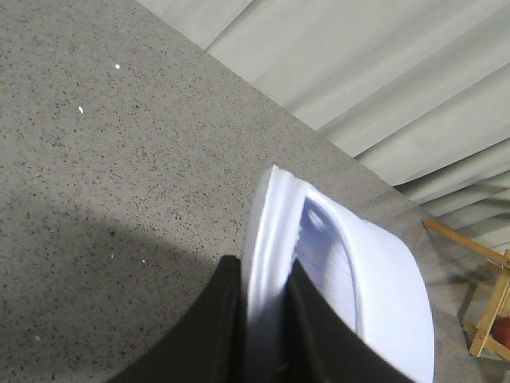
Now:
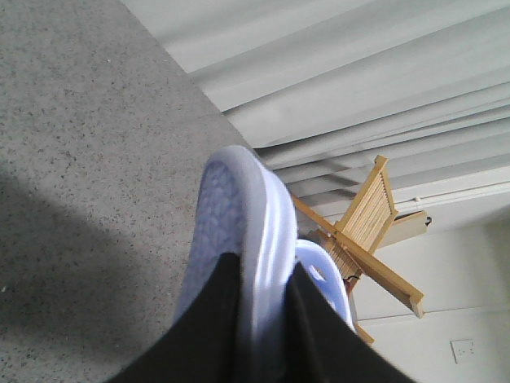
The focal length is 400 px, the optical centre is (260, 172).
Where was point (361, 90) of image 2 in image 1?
[501, 104]
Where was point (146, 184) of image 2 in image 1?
hidden
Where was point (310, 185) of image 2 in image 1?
[467, 214]
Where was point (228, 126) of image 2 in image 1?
[363, 170]
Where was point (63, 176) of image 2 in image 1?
[234, 240]
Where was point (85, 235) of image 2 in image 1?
hidden
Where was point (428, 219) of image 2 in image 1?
out of view
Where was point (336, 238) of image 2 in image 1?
out of view
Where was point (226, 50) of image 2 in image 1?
[348, 101]
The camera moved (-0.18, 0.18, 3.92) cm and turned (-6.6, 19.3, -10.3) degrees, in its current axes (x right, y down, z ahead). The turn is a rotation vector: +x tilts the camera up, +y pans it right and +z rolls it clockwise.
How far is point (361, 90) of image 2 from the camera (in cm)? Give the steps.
Match in image 1: (501, 104)
Lens distortion: small
With the camera's turn undone = (501, 104) rotated by (6.6, -19.3, 10.3) degrees = (357, 96)
Parallax in y = 96 − 90 = 6 px, too small to triangulate
Depth ≈ 75.1 cm
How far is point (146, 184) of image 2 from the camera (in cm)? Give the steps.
Match in image 1: hidden, so can't triangulate
Depth ≈ 46.0 cm
